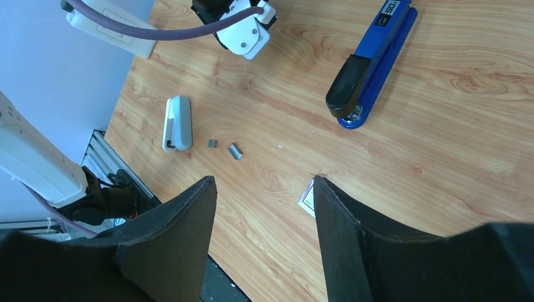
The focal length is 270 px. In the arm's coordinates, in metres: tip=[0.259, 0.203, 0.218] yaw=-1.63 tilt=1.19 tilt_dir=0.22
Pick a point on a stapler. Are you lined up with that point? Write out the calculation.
Stapler: at (362, 75)
Going straight down, the gripper lands at: (360, 197)
Offset right in the picture: about 0.028 m
Offset up in the picture: about 0.121 m
Picture right, in the arm's axes = (cos(yaw), sin(yaw)) = (cos(-1.63), sin(-1.63)) = (-0.059, -0.998)
Picture up, in the arm's axes = (-sin(yaw), cos(yaw)) = (0.998, -0.059)
Move = offset right * picture right + offset up * picture up = 0.028 * (-0.059, -0.998) + 0.121 * (0.998, -0.059) = (0.119, -0.035) m
Goal = tip + move = (0.259, 0.203) + (0.119, -0.035) = (0.378, 0.168) m
Distance to move = sqrt(0.119^2 + (-0.035)^2) = 0.124 m
Lined up (within 0.02 m)? 0.124 >= 0.02, so no
